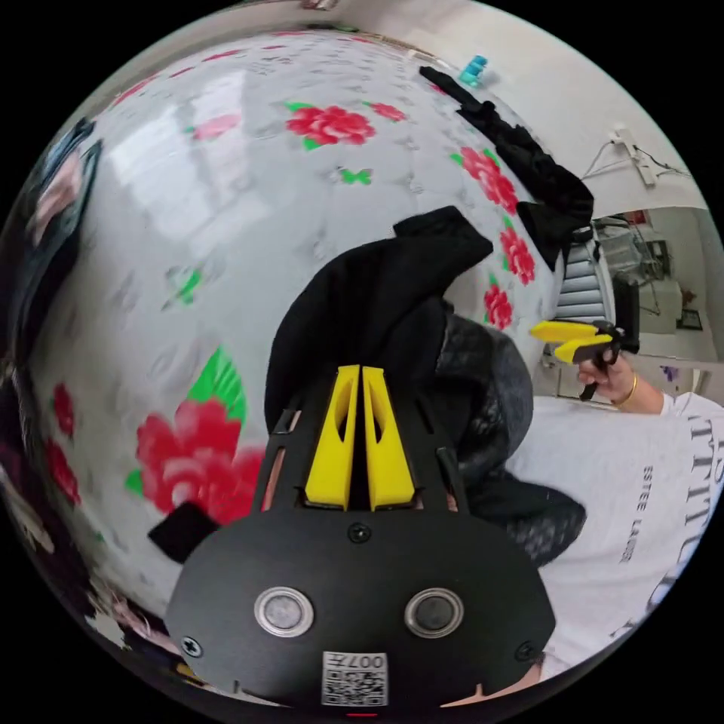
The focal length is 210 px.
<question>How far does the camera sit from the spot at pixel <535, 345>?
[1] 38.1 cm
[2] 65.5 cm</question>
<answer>[1] 38.1 cm</answer>
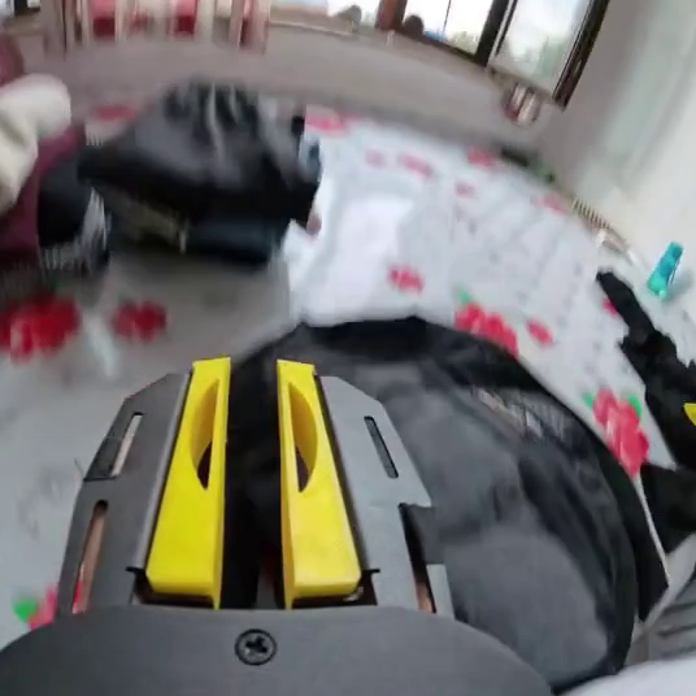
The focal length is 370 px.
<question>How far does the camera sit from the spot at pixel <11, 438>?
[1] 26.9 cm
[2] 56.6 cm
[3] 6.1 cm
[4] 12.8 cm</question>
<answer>[1] 26.9 cm</answer>
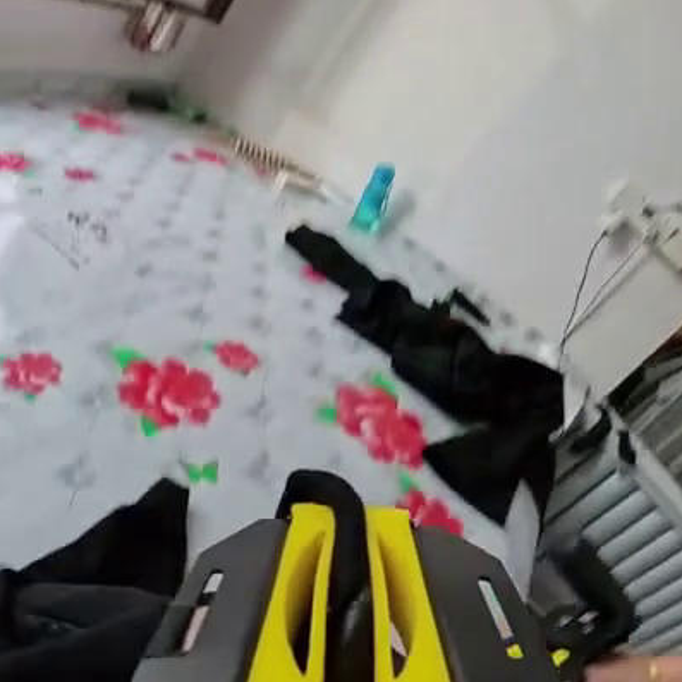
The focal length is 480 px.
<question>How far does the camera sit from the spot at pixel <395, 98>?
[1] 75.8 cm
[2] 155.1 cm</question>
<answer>[2] 155.1 cm</answer>
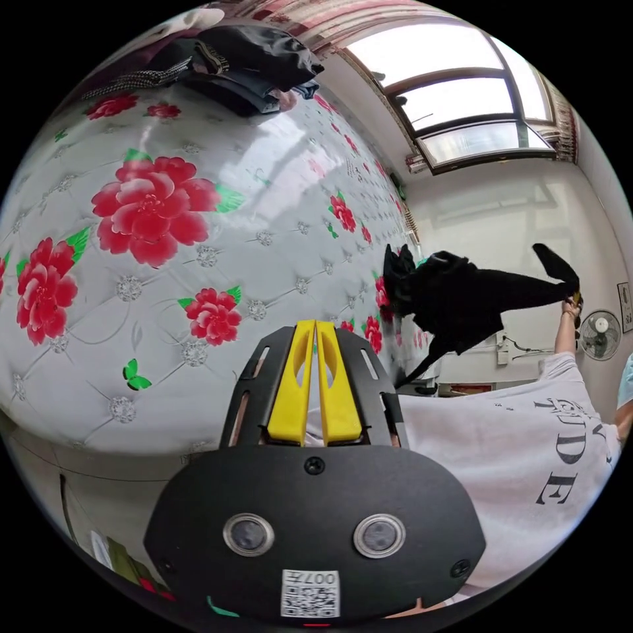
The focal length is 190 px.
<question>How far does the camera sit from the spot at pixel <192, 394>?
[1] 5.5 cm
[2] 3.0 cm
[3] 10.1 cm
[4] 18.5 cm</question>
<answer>[4] 18.5 cm</answer>
